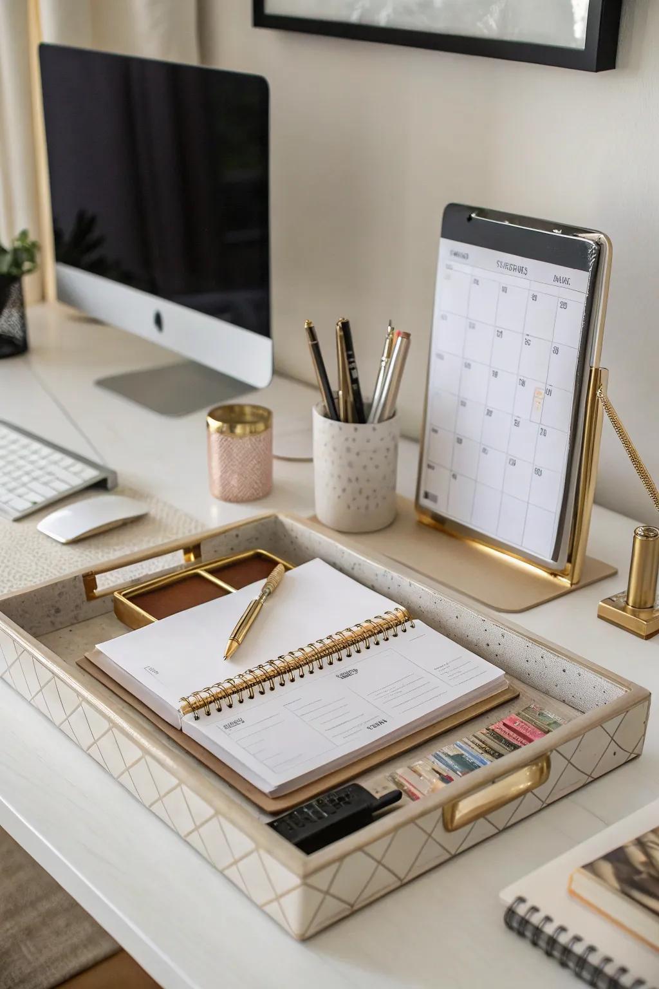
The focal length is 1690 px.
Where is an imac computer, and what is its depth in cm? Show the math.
Location: (164, 217)
Edges: (120, 56), (214, 400)
Size in the image = sqrt((214 - 120)^2 + (400 - 56)^2) = 357 px
Actual size ≈ 39.0 cm
Distance = focal length * actual size / size in the image = 1690 * 39.0 / 357 = 184.6 cm
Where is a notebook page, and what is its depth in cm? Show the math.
Location: (346, 708)
Edges: (215, 753), (485, 660)
Size in the image = sqrt((485 - 215)^2 + (753 - 660)^2) = 286 px
Actual size ≈ 20.8 cm
Distance = focal length * actual size / size in the image = 1690 * 20.8 / 286 = 122.9 cm
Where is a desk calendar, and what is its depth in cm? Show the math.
Location: (509, 381)
Edges: (503, 547), (515, 217)
Size in the image = sqrt((515 - 503)^2 + (547 - 217)^2) = 330 px
Actual size ≈ 28.5 cm
Distance = focal length * actual size / size in the image = 1690 * 28.5 / 330 = 146.0 cm
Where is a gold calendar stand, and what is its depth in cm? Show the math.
Location: (503, 561)
Edges: (470, 596), (610, 241)
Size in the image = sqrt((610 - 470)^2 + (596 - 241)^2) = 382 px
Actual size ≈ 33.4 cm
Distance = focal length * actual size / size in the image = 1690 * 33.4 / 382 = 147.8 cm
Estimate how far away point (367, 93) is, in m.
1.772
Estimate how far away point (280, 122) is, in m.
1.907
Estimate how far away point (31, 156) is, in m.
2.178
